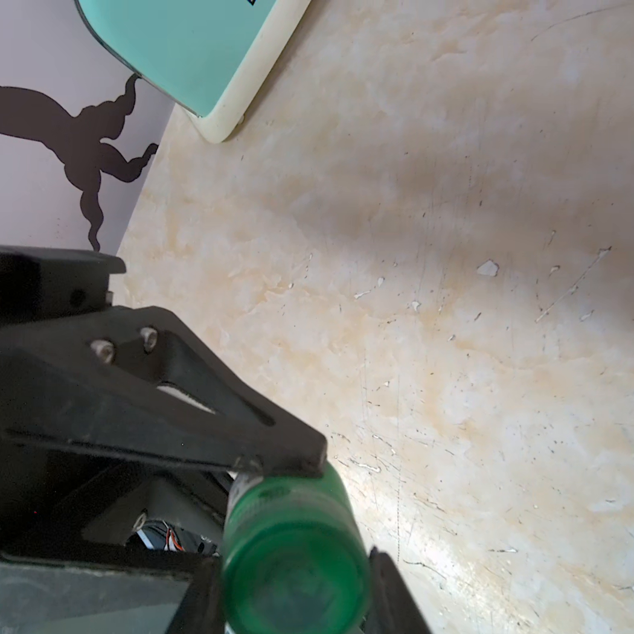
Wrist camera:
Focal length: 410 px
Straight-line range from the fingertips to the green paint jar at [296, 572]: 1.1 cm.
